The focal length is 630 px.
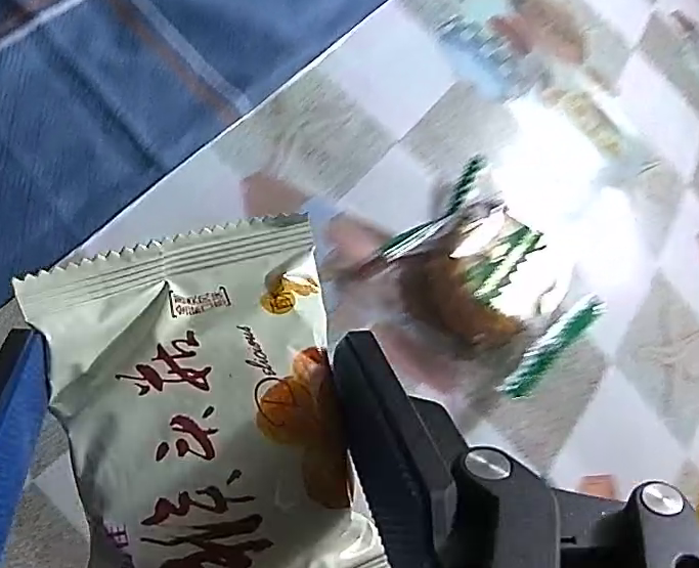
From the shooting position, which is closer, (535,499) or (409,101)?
(535,499)

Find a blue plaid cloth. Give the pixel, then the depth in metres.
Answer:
(26, 53), 0.213 metres

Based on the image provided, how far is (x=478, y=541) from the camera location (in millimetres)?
77

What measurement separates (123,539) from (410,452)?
5.7 centimetres

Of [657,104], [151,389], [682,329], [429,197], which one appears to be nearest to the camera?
[151,389]

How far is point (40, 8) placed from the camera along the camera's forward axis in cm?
22.1

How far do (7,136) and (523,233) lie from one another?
0.652 ft

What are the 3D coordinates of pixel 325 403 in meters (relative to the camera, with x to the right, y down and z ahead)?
(-0.004, 0.023, 0.118)

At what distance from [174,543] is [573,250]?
222 mm

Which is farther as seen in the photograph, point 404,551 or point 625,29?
point 625,29

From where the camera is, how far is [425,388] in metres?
0.229

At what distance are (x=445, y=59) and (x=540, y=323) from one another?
0.128 meters

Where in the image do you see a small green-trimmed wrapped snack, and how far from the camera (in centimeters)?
(471, 289), 22.4 centimeters

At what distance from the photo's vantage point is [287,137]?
241 millimetres

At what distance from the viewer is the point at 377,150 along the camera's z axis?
253mm

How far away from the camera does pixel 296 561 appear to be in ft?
0.362

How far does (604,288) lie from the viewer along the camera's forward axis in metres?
0.274

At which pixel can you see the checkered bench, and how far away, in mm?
[690,135], 337 mm

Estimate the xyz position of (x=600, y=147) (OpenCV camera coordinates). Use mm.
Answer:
(132, -63, 301)

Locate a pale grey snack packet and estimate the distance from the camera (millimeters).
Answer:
[203,431], 112 millimeters

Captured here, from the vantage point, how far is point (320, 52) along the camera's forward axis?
0.852ft
